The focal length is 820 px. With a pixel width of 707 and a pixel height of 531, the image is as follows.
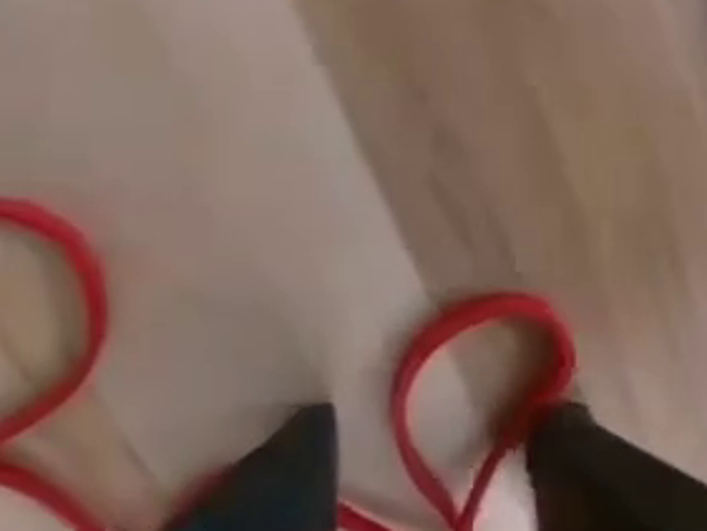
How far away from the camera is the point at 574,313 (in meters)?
0.098

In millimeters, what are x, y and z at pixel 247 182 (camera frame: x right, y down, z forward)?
(-11, -9, 90)

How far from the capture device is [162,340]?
3.83 inches

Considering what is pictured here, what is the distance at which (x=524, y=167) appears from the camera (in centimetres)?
9.0

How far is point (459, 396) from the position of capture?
102mm

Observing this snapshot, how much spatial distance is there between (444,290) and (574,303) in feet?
0.052

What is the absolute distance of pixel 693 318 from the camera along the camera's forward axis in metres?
0.099

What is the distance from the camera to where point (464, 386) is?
0.333 ft

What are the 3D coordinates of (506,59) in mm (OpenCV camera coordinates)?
(16, -21, 86)

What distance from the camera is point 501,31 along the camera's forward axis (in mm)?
84

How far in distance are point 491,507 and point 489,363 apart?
0.074 feet

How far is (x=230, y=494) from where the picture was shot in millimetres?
74

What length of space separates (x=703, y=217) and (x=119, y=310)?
0.068 meters

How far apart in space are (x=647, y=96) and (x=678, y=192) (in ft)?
0.039

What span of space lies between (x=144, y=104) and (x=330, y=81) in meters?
0.020

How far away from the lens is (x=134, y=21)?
0.272 ft

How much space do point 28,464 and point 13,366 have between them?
0.015 metres

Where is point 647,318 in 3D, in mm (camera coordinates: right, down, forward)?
(36, 6, 99)
